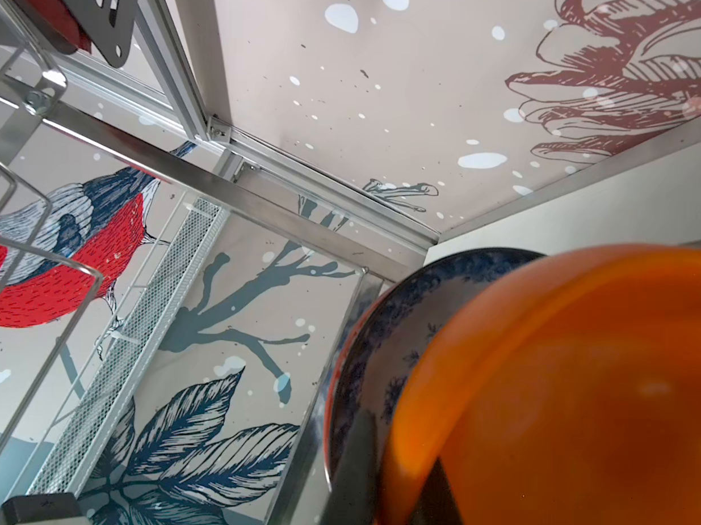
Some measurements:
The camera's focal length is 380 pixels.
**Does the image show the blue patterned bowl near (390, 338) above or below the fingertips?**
above

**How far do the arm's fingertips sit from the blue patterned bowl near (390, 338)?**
1.6 inches

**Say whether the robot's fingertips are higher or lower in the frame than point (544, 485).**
higher

